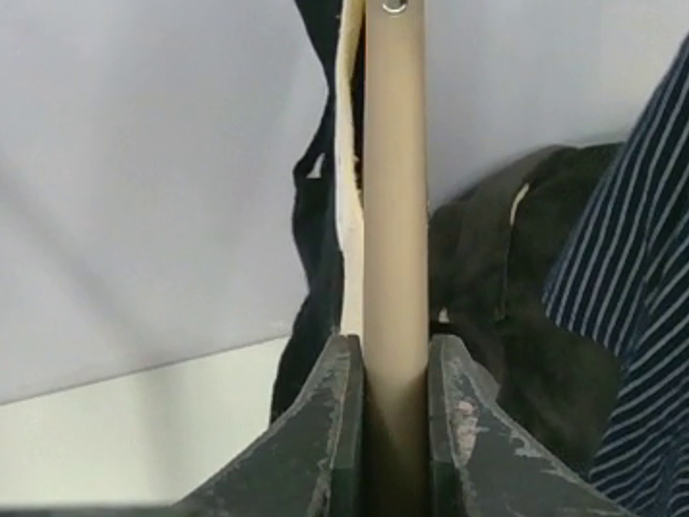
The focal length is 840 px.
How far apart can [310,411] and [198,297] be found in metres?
0.51

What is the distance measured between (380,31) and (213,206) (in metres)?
0.40

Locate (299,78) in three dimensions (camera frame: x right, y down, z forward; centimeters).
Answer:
(-2.4, -10.0, 46.5)

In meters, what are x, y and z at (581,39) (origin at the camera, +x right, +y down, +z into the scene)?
(0.145, -0.133, 0.496)

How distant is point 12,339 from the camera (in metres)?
0.59

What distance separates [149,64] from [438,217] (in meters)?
0.23

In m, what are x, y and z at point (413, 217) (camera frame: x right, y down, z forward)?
(0.011, -0.007, 0.134)

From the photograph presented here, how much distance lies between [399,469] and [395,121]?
5.5cm

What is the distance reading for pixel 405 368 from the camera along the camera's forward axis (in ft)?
0.41

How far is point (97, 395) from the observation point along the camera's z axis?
2.117ft

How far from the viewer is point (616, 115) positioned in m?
0.56

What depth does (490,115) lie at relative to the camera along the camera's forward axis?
529 mm

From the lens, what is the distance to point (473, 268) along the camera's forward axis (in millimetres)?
534

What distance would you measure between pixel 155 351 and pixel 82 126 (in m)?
0.23

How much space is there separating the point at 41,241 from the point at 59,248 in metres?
0.01

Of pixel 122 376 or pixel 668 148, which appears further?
pixel 122 376

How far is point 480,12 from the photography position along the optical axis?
461 mm

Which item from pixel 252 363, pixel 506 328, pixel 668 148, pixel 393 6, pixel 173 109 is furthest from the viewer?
pixel 252 363

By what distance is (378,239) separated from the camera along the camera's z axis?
13.2cm

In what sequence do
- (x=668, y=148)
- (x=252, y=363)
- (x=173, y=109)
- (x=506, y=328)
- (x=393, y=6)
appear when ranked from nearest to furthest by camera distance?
(x=393, y=6), (x=668, y=148), (x=173, y=109), (x=506, y=328), (x=252, y=363)

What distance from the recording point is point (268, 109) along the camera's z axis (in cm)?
47.8

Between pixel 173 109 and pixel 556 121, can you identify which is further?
pixel 556 121
